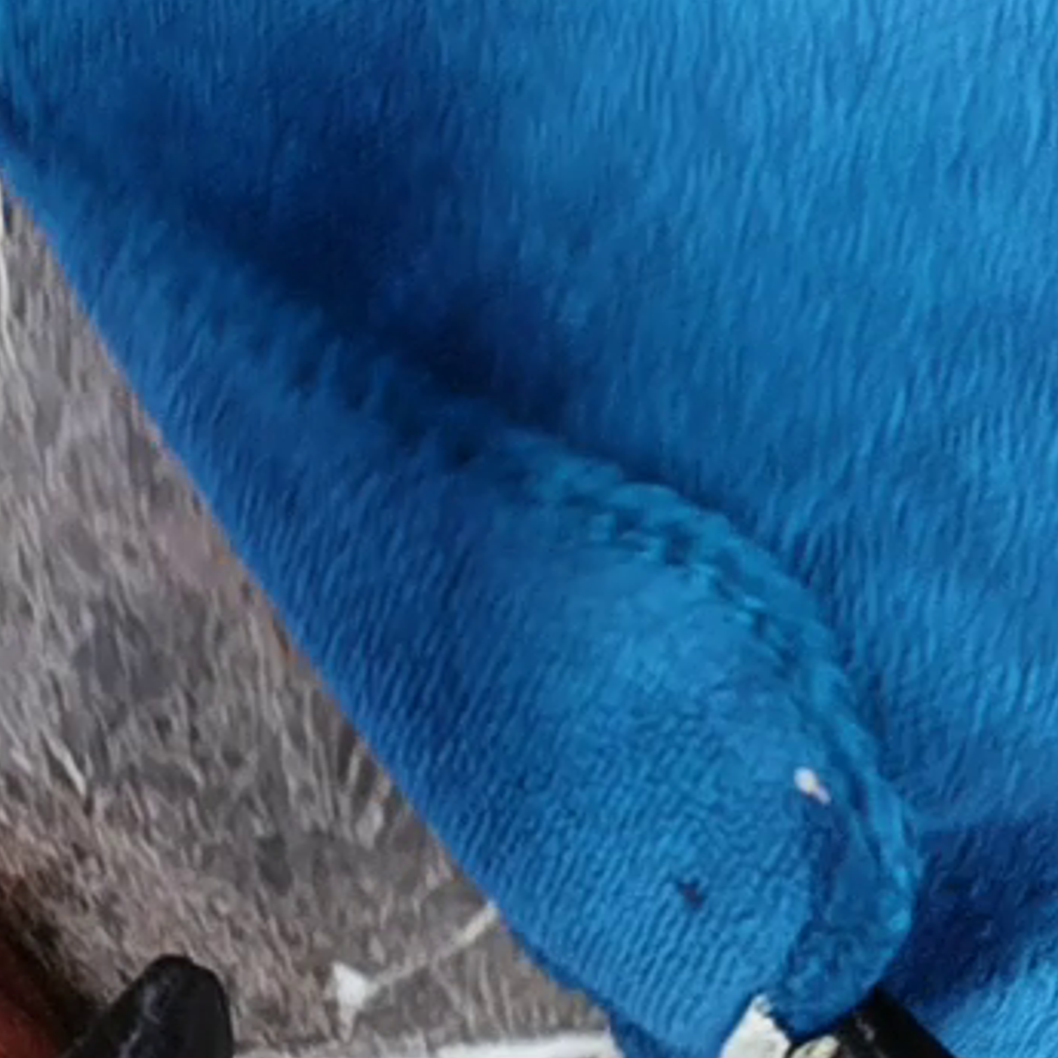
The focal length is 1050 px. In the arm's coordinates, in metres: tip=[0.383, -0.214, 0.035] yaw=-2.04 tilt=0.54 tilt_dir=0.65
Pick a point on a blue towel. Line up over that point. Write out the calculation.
Blue towel: at (777, 234)
Going straight down, the gripper lands at: (579, 901)
Gap right in the picture: about 0.018 m
Gap up in the picture: about 0.071 m
Picture right, in the arm's axes = (cos(yaw), sin(yaw)) = (cos(-2.04), sin(-2.04)) = (-0.452, -0.892)
Picture up, in the arm's axes = (-sin(yaw), cos(yaw)) = (0.892, -0.452)
Move = gap right * picture right + gap up * picture up = 0.018 * (-0.452, -0.892) + 0.071 * (0.892, -0.452) = (0.055, -0.048) m
Target = tip + move = (0.383, -0.214) + (0.055, -0.048) = (0.438, -0.262) m
Length of the move = sqrt(0.055^2 + (-0.048)^2) = 0.073 m
Already lined up (within 0.02 m)? 0.073 >= 0.02, so no
